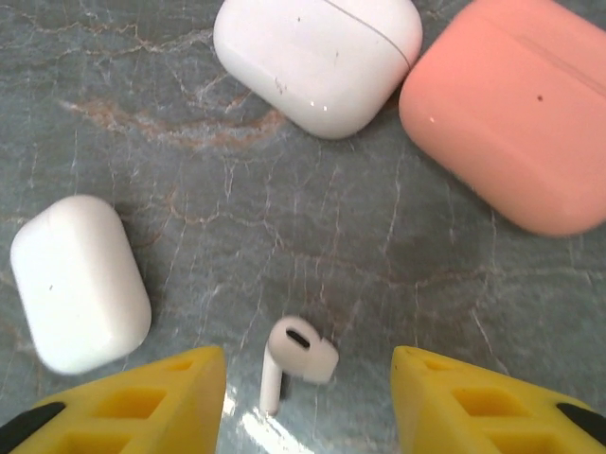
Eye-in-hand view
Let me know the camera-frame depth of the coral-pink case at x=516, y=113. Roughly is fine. 9 centimeters.
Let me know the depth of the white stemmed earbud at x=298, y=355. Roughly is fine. 11 centimeters.
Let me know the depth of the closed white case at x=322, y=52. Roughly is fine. 10 centimeters.
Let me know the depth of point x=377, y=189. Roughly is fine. 11 centimeters.
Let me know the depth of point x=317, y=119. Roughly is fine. 11 centimeters.
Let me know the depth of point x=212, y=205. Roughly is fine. 13 centimeters.
